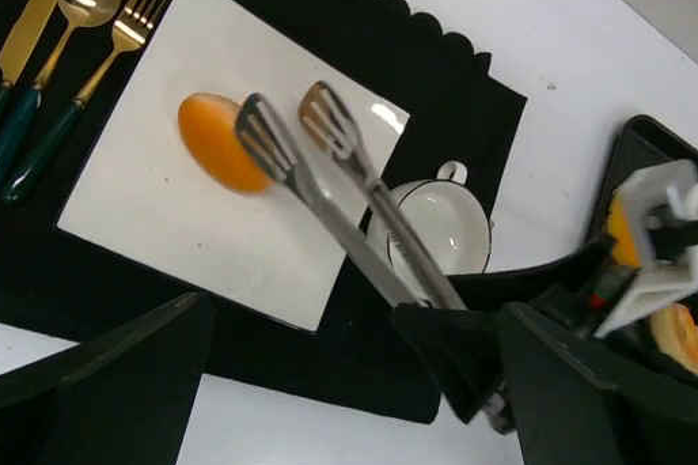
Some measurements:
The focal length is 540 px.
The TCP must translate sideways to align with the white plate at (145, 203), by 16.3 cm to the left.
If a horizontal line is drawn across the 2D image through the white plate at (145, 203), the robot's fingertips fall below it.
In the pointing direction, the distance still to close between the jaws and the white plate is 19.1 cm.
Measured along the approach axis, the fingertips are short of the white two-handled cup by 25.0 cm.
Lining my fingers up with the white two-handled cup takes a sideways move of 7.1 cm to the right.
